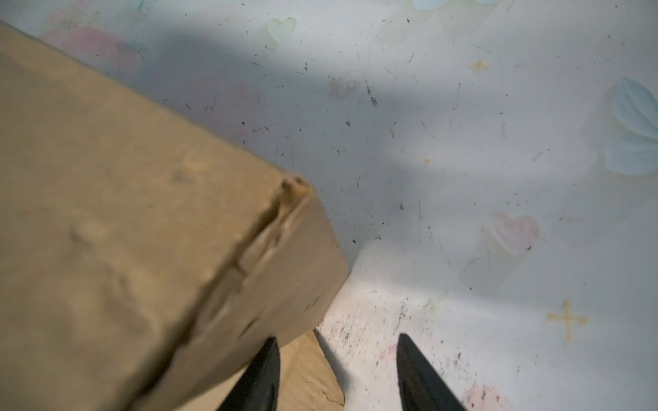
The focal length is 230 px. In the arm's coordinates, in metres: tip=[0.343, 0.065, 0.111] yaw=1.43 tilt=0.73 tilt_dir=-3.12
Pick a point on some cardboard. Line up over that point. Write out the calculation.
Cardboard: pixel (309, 388)
Going straight down, the gripper lands at: (349, 313)
Gap right in the image ≈ -0.033 m
Gap up in the image ≈ -0.052 m
Image right, in the arm's axes = (cos(yaw), sin(yaw)) = (cos(1.43), sin(1.43)) = (0.140, 0.990)
Image up, in the arm's axes = (-sin(yaw), cos(yaw)) = (-0.990, 0.140)
Move = gap right × image right + gap up × image up = -0.033 × (0.140, 0.990) + (-0.052) × (-0.990, 0.140) = (0.047, -0.040) m
Target = tip + move = (0.343, 0.065) + (0.047, -0.040) = (0.390, 0.025) m
Length of the move = √(0.047² + (-0.040)²) = 0.062 m
Lined up before the move (within 0.02 m)? 0.062 ≥ 0.02, so no
